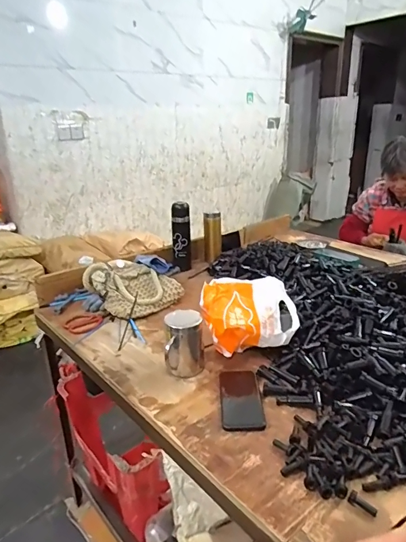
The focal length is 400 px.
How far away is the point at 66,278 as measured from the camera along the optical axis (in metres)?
1.17

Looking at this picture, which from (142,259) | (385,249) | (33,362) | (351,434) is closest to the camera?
(351,434)

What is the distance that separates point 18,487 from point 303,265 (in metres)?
1.27

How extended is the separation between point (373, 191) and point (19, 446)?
1792mm

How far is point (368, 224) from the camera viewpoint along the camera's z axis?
5.741 feet

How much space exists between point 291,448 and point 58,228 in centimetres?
229.0

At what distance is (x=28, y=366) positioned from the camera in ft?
6.54

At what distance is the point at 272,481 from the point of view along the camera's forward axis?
577 mm

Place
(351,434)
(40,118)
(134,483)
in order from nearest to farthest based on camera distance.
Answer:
1. (351,434)
2. (134,483)
3. (40,118)

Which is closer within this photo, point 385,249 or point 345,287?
point 345,287

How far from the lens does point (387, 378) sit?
71.3 centimetres

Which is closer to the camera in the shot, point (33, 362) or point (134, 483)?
point (134, 483)

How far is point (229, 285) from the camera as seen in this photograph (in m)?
0.86

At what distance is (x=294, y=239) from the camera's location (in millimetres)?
1594

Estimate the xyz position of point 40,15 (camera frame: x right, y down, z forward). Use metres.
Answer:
(-0.946, -1.488, 2.304)

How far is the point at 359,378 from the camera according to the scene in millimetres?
714

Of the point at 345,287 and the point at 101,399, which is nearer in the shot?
the point at 345,287

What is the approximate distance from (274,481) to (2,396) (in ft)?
5.42

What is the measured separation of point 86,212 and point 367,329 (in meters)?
2.20

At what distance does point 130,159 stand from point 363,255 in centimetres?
186.7

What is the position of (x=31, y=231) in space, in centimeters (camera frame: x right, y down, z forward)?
(-108.1, -25.2, 250.0)

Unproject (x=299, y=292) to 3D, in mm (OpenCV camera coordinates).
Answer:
(253, 57, 1040)

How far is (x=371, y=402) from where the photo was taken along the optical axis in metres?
0.69
